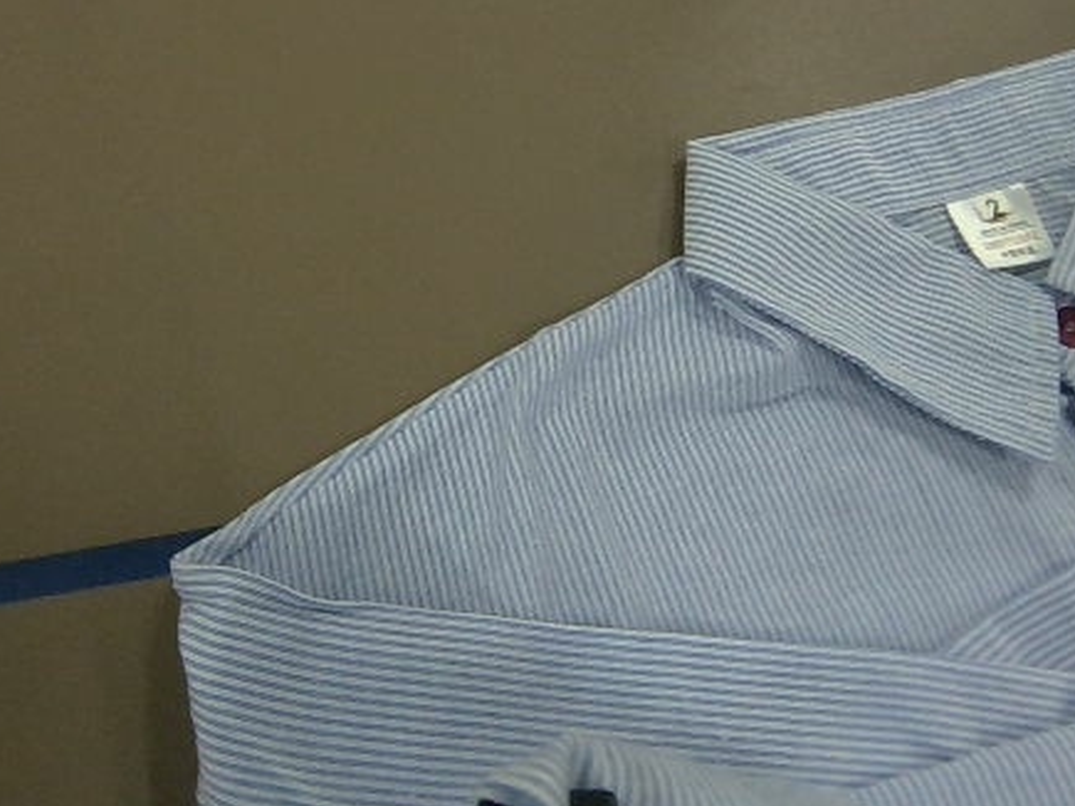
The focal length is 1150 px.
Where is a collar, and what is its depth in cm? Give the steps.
Pixel: (784, 226)
Endpoints: (951, 86), (1046, 459)
Size in pixels = √((1046 - 951)² + (459 - 86)²) = 385 px
Actual size ≈ 11.7 cm
Depth = focal length · actual size / size in pixels = 1150 · 11.7 / 385 = 34.9 cm
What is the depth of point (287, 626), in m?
0.280
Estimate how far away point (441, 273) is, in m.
0.325
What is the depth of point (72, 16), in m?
0.351
